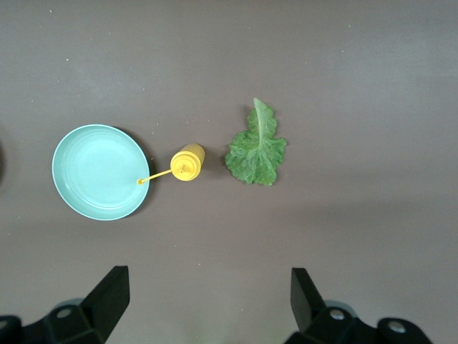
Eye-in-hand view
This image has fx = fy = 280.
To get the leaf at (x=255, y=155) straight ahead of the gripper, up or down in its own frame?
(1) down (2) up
2
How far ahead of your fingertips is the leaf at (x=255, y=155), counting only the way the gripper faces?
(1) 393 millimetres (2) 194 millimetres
1
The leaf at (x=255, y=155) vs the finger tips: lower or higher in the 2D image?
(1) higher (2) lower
1
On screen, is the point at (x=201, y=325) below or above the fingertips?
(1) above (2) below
2
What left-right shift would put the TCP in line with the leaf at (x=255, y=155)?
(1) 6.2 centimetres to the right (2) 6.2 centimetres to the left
1
